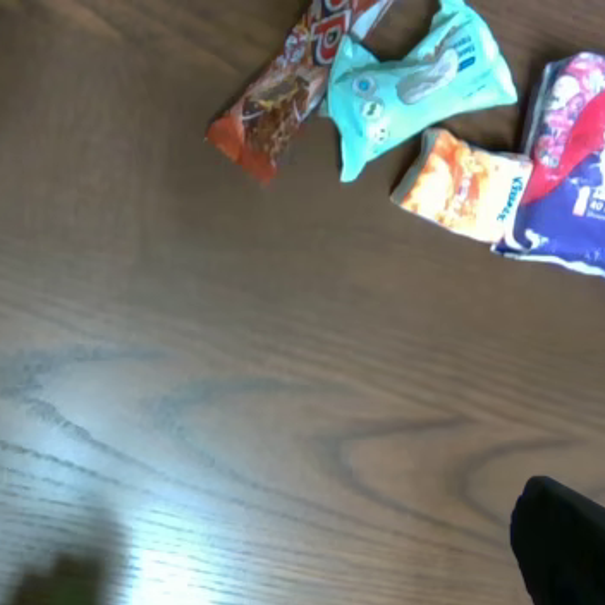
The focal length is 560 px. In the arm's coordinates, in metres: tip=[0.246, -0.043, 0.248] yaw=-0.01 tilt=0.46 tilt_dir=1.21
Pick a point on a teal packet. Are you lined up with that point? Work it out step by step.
Teal packet: at (389, 97)
Spot straight below the gripper: (174, 355)
Offset right in the picture: about 0.118 m
Offset up in the picture: about 0.152 m
Picture right, in the arm's axes = (cos(yaw), sin(yaw)) = (cos(-0.01), sin(-0.01)) = (1.000, -0.010)
Picture up, in the arm's axes = (-sin(yaw), cos(yaw)) = (0.010, 1.000)
Move = offset right * picture right + offset up * picture up = 0.118 * (1.000, -0.010) + 0.152 * (0.010, 1.000) = (0.120, 0.151) m
Goal = tip + move = (0.246, -0.043) + (0.120, 0.151) = (0.366, 0.108) m
Distance to move = sqrt(0.120^2 + 0.151^2) = 0.193 m
Lined up (within 0.02 m)? 0.193 >= 0.02, so no
